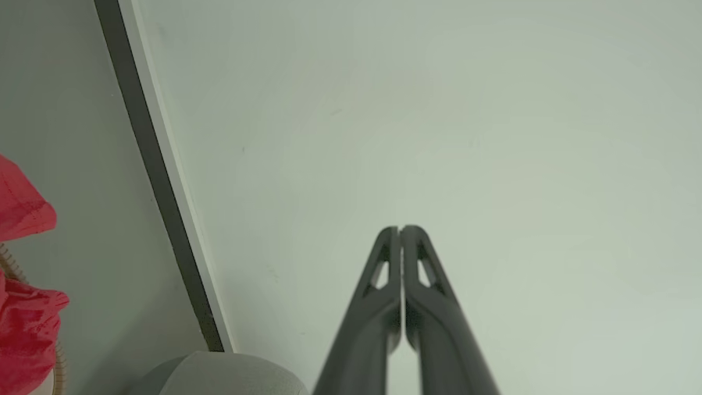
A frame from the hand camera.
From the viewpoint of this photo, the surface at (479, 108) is 64.0 centimetres away.
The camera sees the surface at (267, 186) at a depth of 76.0 centimetres.
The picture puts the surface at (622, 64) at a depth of 57.7 centimetres.
